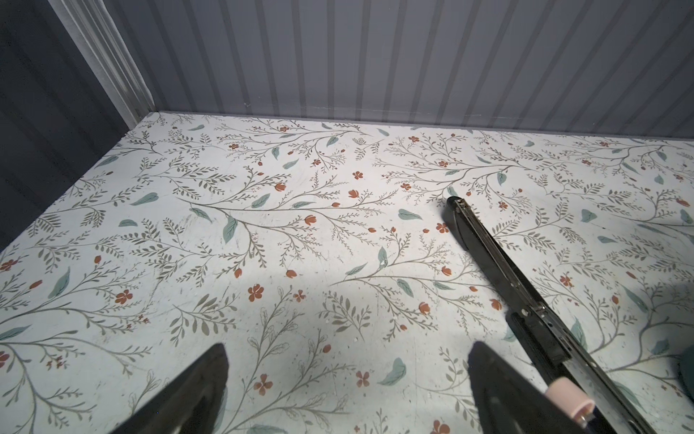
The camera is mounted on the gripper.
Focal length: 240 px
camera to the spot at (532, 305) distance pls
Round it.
0.23 meters

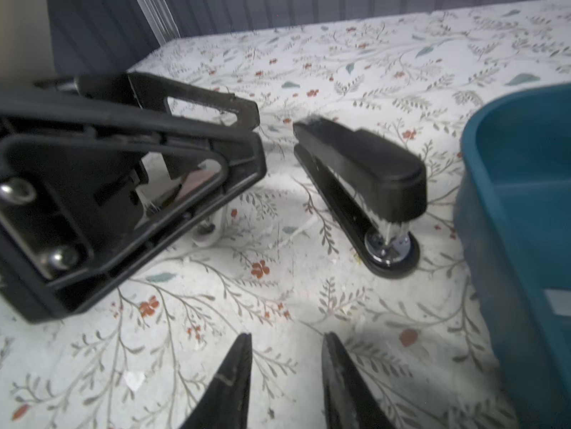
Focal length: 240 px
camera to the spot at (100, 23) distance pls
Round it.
0.55 meters

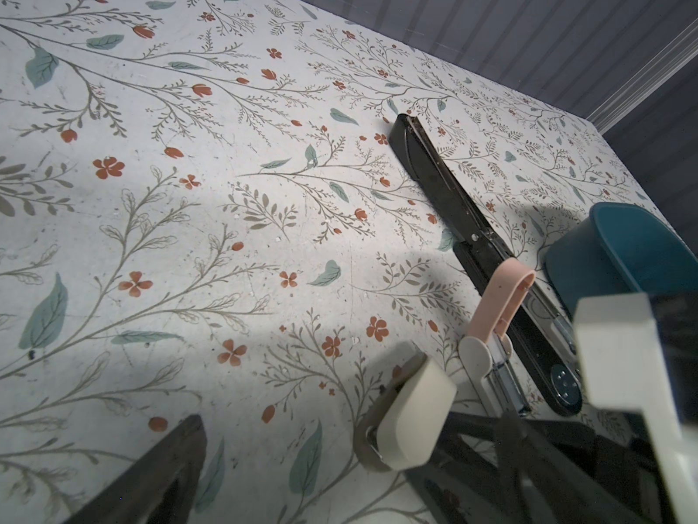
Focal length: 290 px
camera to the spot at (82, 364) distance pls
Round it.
0.14 meters

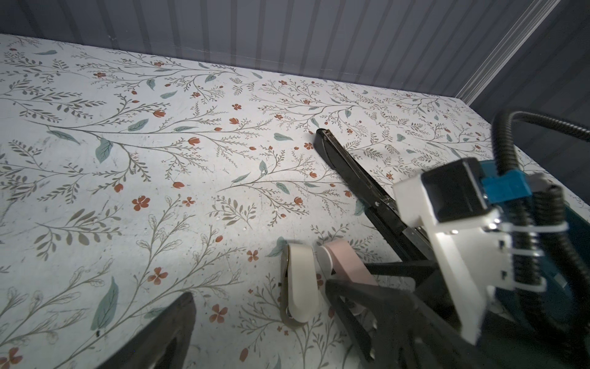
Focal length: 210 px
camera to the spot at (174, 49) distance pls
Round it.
0.44 meters

